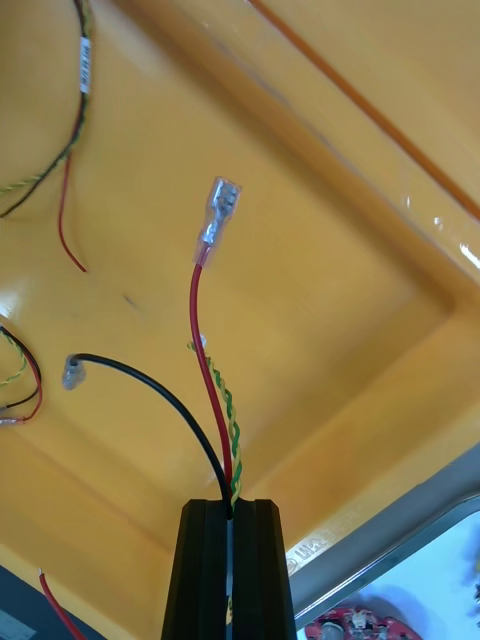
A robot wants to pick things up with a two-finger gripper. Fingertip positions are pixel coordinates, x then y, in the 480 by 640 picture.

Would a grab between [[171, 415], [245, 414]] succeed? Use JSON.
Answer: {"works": true}

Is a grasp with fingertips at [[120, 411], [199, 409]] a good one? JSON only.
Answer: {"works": false, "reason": "finger_hits_object"}

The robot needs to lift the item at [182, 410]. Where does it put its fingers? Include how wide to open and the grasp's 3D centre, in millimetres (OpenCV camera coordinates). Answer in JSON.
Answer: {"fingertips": [[151, 434], [242, 428]], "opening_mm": 44, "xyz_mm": [-17, 53, 186]}

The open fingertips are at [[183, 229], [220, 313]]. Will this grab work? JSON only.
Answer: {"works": false, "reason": "slips"}

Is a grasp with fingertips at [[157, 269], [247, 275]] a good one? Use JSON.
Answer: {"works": true}

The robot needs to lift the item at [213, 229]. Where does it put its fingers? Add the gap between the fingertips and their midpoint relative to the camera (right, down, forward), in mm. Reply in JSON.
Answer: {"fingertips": [[175, 279], [227, 281]], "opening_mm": 29, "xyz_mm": [-17, -22, 225]}

